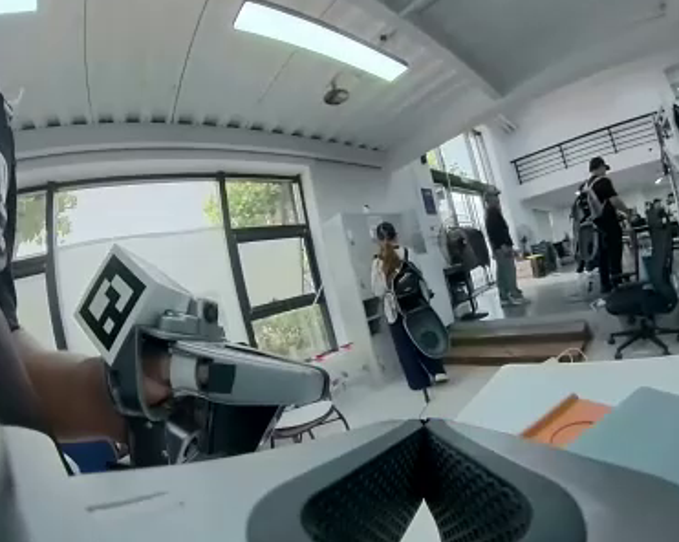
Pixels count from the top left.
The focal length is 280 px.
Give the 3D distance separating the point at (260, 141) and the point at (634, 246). ~404 centimeters
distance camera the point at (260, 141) ~288 centimeters
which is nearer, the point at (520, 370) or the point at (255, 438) the point at (255, 438)
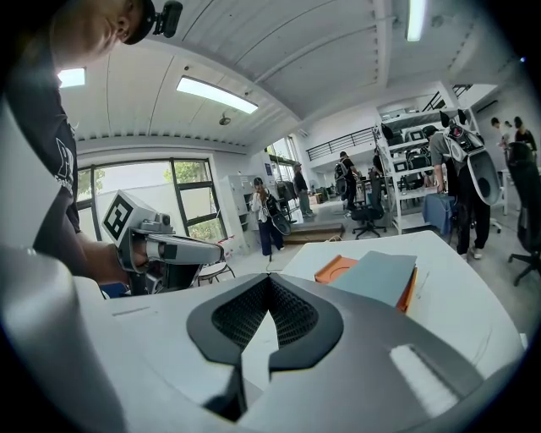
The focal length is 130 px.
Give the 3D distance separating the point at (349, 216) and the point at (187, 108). ~373 centimeters
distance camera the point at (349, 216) ~259 centimeters
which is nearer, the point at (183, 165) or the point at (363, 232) the point at (363, 232)
